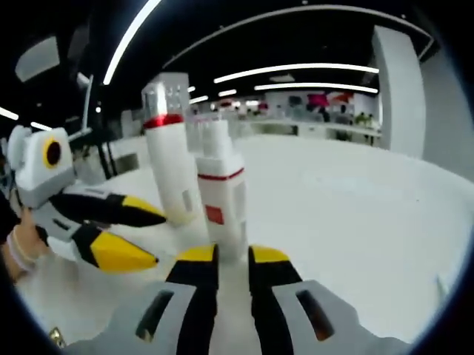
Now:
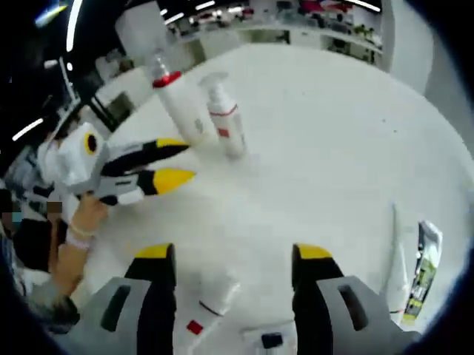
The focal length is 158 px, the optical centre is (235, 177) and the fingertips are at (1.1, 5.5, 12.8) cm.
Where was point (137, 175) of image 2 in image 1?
[80, 226]
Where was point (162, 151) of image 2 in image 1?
[127, 214]
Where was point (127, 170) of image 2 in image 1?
[85, 219]
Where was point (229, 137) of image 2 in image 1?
[222, 223]
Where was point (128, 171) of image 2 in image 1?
[85, 221]
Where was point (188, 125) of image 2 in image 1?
[173, 192]
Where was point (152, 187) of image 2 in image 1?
[89, 251]
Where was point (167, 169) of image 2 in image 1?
[114, 236]
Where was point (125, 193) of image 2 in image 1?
[56, 238]
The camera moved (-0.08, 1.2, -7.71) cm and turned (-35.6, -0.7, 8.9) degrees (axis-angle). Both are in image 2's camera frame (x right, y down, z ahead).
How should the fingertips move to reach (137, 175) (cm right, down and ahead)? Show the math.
In image 1: (80, 226)
Lens distortion: too large to triangulate
Estimated depth: about 16.5 cm
Right of the camera: about -11.9 cm
Down from the camera: about -0.2 cm
Offset = (right, down, depth) - fingertips = (-11.9, -0.2, 16.5) - (1.1, 5.5, 12.8) = (-13.0, -5.7, 3.7) cm
Between the fingers? no
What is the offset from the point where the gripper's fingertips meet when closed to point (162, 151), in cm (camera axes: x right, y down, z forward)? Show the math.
In image 1: (127, 214)
Lens distortion: too large to triangulate
Estimated depth: about 20.4 cm
Right of the camera: about -10.3 cm
Down from the camera: about -3.6 cm
Offset = (right, down, depth) - fingertips = (-10.3, -3.6, 20.4) - (1.1, 5.5, 12.8) = (-11.4, -9.1, 7.6) cm
Between the fingers? no
